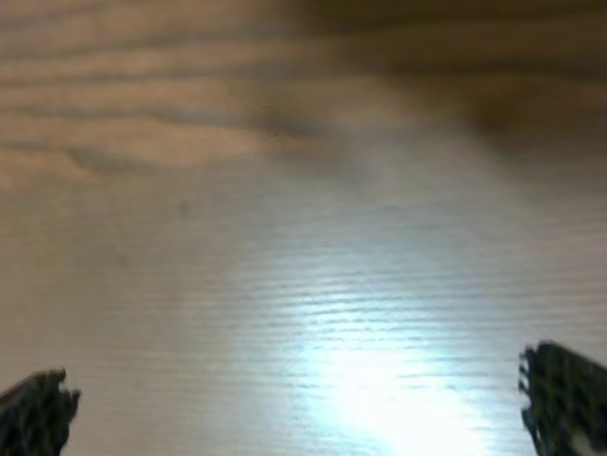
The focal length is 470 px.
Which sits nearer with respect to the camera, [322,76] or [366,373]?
[322,76]

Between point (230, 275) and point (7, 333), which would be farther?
point (7, 333)

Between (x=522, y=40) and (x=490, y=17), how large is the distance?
0.012 meters

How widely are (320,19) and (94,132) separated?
98 mm

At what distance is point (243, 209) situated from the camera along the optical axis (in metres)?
0.173

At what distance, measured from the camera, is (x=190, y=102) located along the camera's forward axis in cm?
16.8

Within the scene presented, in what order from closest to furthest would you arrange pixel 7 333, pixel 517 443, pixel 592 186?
pixel 517 443 < pixel 592 186 < pixel 7 333

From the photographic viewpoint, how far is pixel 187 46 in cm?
16.4

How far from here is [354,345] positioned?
0.175 metres

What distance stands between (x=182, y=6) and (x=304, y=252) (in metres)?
0.098

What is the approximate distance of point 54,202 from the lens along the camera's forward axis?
19.2 cm

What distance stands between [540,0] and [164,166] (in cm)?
13.6

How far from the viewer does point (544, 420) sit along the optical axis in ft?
0.262

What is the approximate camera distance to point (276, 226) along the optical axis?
17.2 cm

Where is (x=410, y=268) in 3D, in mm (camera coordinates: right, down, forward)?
(37, 14, 164)

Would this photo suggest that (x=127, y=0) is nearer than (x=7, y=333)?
Yes

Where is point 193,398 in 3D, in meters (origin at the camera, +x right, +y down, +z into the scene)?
(-0.048, 0.073, 0.198)

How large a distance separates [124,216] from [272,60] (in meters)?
0.086

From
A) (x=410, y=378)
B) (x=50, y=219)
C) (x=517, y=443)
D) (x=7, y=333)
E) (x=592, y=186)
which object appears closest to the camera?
(x=517, y=443)

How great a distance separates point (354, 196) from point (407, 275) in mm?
33

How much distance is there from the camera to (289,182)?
16.7cm

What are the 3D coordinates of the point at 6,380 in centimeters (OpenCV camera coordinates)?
(-14.8, 7.6, 22.1)

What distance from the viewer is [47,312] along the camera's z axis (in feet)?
0.675
